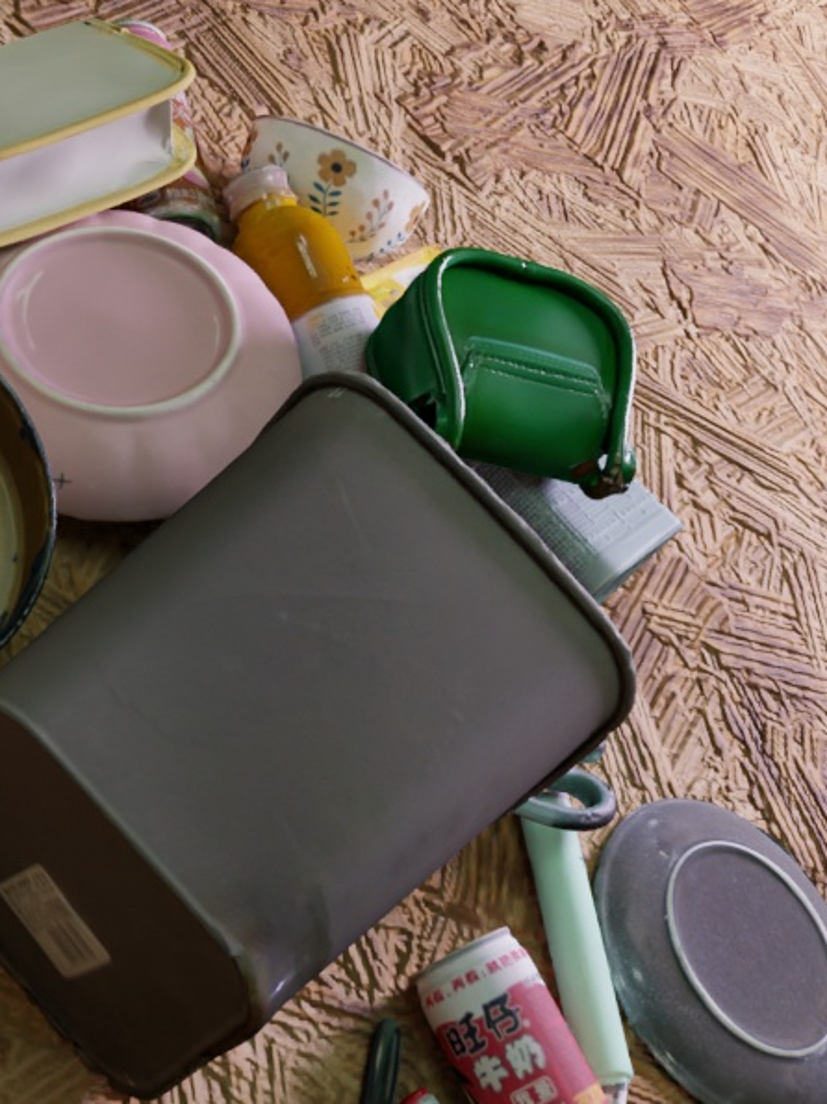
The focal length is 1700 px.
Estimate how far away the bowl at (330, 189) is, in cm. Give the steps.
Edges: (255, 117), (406, 239)
Actual size ≈ 11.3 cm
Size in pixels = √((406 - 255)² + (239 - 117)²) = 194 px
Distance = focal length · actual size / size in pixels = 1700 · 11.3 / 194 = 99.0 cm
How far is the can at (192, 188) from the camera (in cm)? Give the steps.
Edges: (131, 19), (193, 230)
Actual size ≈ 12.4 cm
Size in pixels = √((193 - 131)² + (230 - 19)²) = 220 px
Distance = focal length · actual size / size in pixels = 1700 · 12.4 / 220 = 95.8 cm
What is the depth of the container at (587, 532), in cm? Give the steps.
Edges: (473, 462), (603, 601)
Actual size ≈ 10.4 cm
Size in pixels = √((603 - 473)² + (601 - 462)²) = 190 px
Distance = focal length · actual size / size in pixels = 1700 · 10.4 / 190 = 93.1 cm
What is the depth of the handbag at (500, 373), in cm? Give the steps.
Edges: (364, 368), (633, 368)
Actual size ≈ 13.6 cm
Size in pixels = 633 - 364 = 269 px
Distance = focal length · actual size / size in pixels = 1700 · 13.6 / 269 = 85.9 cm
